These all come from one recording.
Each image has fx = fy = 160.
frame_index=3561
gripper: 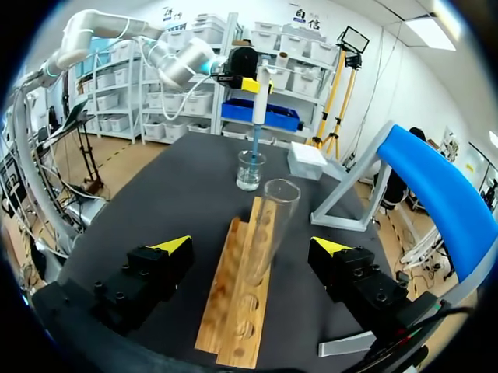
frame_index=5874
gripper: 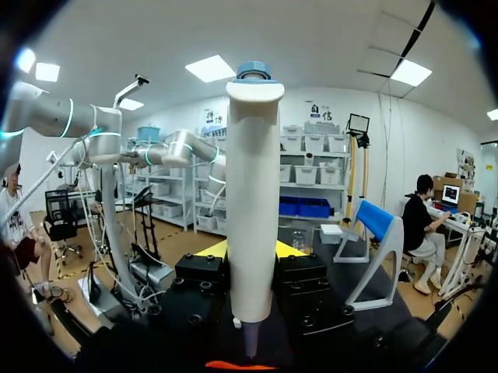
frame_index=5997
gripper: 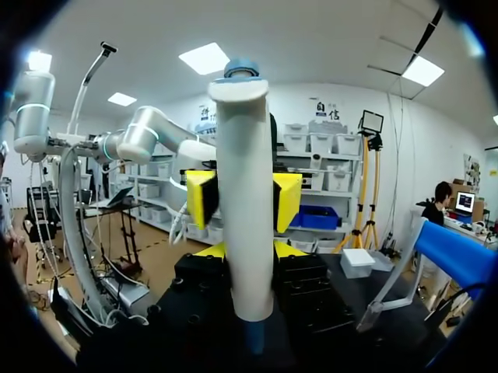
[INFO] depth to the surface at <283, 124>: 233.0 cm.
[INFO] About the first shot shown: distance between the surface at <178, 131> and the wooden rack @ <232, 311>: 214.9 cm.
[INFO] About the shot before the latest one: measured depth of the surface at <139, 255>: 104.8 cm.
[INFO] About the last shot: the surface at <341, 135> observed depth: 160.7 cm.
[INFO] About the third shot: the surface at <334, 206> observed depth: 215.3 cm.
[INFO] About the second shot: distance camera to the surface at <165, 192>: 317.7 cm.
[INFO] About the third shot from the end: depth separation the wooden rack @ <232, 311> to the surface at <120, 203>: 16.6 cm.
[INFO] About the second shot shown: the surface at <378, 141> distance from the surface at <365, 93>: 90.2 cm.
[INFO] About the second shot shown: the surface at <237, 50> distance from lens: 161.9 cm.
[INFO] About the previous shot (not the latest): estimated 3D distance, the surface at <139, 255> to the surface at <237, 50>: 251.5 cm.
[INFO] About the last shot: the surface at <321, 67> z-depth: 172.5 cm.
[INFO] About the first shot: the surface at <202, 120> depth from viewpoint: 206.8 cm.
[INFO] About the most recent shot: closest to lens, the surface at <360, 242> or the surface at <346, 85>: The surface at <360, 242>.
